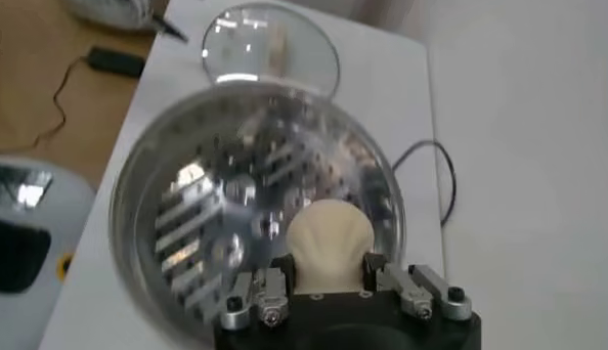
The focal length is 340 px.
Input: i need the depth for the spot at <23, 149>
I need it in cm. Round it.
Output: About 120 centimeters from the camera.
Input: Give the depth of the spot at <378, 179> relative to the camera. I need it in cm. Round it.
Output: I'd say 40 centimeters.
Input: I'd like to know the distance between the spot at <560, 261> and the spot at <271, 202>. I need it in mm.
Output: Best guess: 370 millimeters.
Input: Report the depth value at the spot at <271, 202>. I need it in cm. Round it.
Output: 42 centimeters, roughly.
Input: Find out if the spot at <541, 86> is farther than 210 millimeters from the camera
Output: yes
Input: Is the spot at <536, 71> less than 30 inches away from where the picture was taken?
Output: yes
